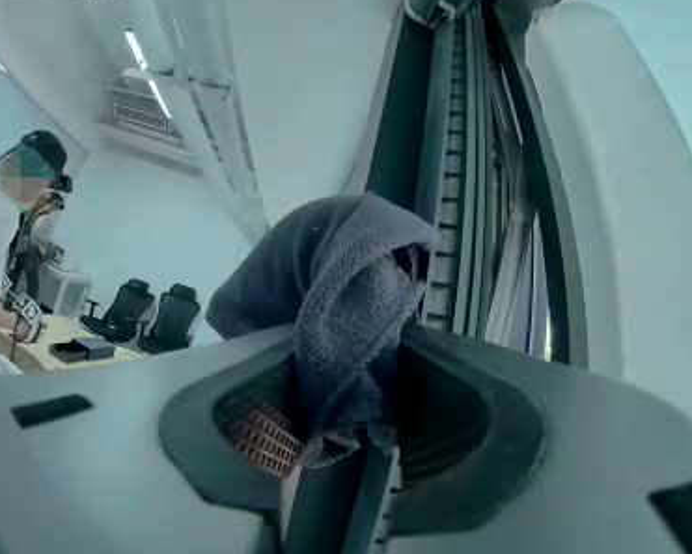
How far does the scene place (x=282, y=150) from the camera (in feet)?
2.10

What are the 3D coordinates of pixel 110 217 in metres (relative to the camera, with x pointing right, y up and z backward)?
(-2.995, 0.554, -3.017)

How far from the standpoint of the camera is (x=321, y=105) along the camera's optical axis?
0.46 m

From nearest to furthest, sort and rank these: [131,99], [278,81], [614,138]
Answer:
[614,138] < [278,81] < [131,99]

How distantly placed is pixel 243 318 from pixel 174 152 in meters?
3.69

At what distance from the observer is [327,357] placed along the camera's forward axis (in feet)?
0.32

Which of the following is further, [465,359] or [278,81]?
[278,81]

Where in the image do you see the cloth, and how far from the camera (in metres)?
[340, 282], 0.093 metres

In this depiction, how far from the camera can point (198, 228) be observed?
10.125ft

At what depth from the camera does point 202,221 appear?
3.09 m

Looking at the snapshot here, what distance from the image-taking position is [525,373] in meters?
0.07

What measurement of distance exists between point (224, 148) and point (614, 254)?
1.33 meters

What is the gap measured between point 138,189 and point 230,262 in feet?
5.35

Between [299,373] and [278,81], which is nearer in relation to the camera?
[299,373]

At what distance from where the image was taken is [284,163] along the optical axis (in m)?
0.70

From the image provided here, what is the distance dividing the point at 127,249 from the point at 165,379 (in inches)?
154.15

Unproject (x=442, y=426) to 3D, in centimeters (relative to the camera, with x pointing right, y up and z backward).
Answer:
(3.0, -5.1, -9.1)

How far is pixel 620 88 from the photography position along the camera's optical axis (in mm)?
104
